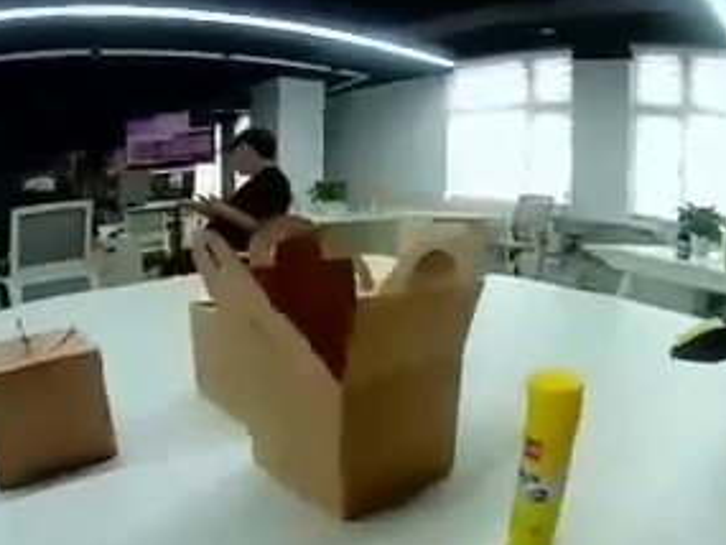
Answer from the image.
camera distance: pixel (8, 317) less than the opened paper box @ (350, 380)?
no

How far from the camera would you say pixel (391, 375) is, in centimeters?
I'd estimate 27.6 cm.

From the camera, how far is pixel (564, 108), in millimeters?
About 4793 mm from the camera.

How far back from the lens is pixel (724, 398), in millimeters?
462 mm or so.

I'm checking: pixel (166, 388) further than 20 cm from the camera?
yes

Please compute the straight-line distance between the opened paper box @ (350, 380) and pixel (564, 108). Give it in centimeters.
Straight line: 520.9 cm.

